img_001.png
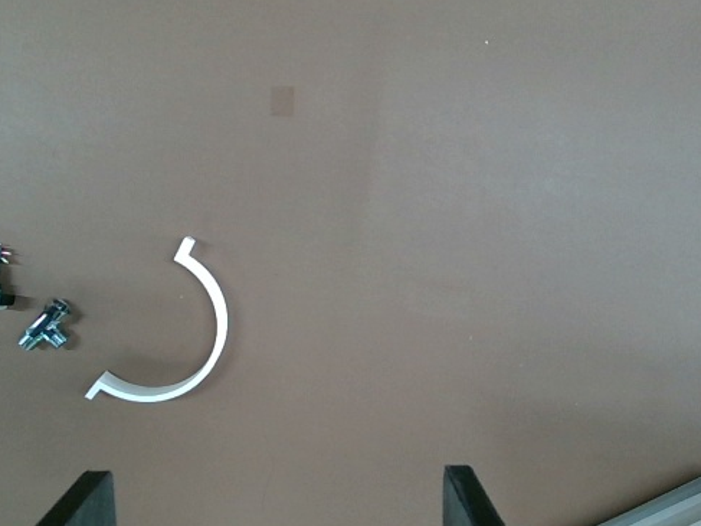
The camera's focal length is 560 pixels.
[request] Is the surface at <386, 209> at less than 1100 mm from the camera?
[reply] yes
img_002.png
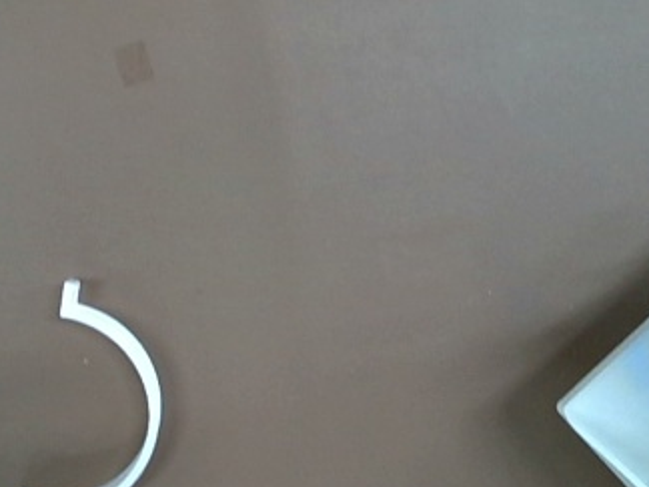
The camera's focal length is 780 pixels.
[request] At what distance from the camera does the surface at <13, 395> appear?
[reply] Approximately 562 mm.
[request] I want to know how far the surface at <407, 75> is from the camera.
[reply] Roughly 582 mm from the viewpoint.
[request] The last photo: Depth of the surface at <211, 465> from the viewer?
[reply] I'd estimate 588 mm.
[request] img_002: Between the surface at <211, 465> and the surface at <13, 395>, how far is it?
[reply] They're about 160 mm apart.
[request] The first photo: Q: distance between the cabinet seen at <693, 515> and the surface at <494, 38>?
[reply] Best guess: 528 mm.
